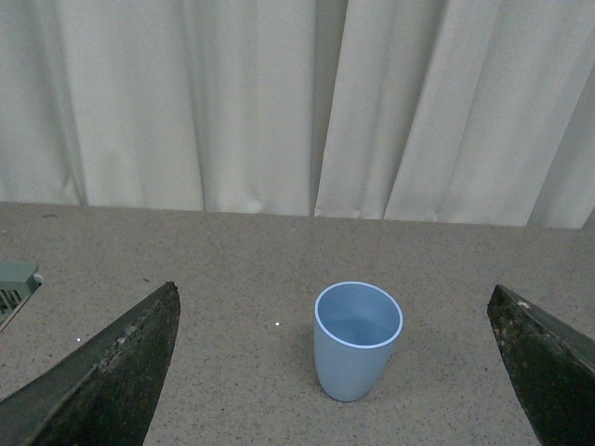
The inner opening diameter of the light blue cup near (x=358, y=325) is 0.075 meters.
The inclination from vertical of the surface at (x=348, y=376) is 9°.
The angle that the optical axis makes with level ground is 33°.
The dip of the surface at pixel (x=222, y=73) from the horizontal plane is 90°.
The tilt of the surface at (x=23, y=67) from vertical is 2°.
